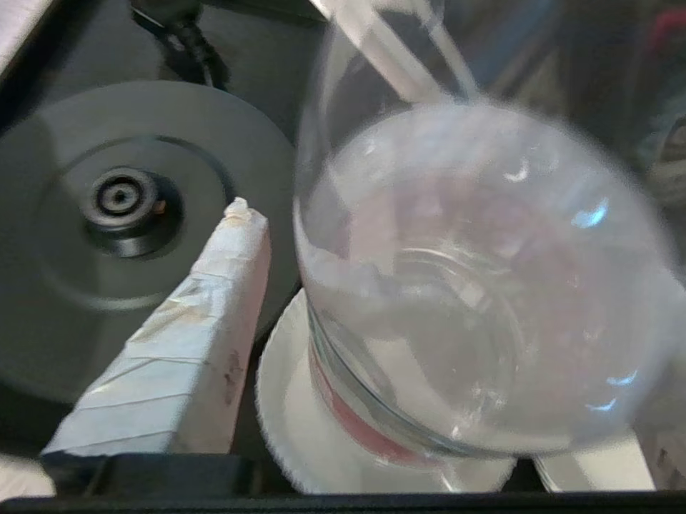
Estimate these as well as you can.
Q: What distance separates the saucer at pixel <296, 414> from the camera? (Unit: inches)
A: Roughly 6.7 inches.
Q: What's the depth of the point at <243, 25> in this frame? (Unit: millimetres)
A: Maybe 251 millimetres.
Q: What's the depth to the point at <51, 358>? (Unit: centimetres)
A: Somewhere near 17.3 centimetres.
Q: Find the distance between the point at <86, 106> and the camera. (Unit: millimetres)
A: The depth is 213 millimetres.
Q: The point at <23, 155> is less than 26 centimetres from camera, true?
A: Yes
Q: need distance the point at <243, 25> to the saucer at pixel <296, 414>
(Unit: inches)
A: 8.0 inches
